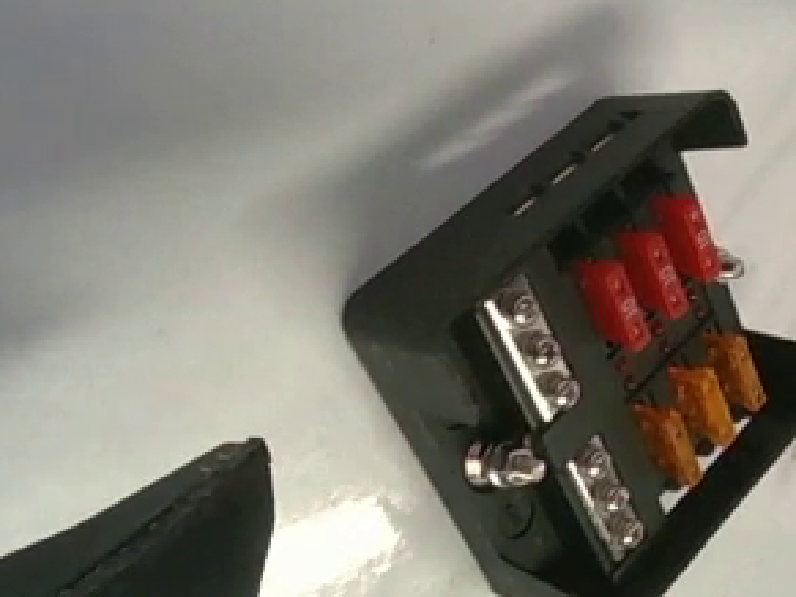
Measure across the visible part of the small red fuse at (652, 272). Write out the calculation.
Physical size ≈ 2.0 cm
Edge pixels: (636, 230), (670, 320)
Apparent size = sqrt((670 - 636)^2 + (320 - 230)^2) = 96 px
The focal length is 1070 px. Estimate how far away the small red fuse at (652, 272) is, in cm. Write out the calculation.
Depth = focal length * physical size / apparent size = 1070 * 2.0 / 96 = 22.3 cm
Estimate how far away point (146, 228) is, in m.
0.177
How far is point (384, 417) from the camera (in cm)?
21.4
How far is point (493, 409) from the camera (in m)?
0.205
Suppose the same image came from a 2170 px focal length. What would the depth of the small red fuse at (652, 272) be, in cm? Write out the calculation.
Depth = focal length * physical size / apparent size = 2170 * 2.0 / 96 = 45.2 cm
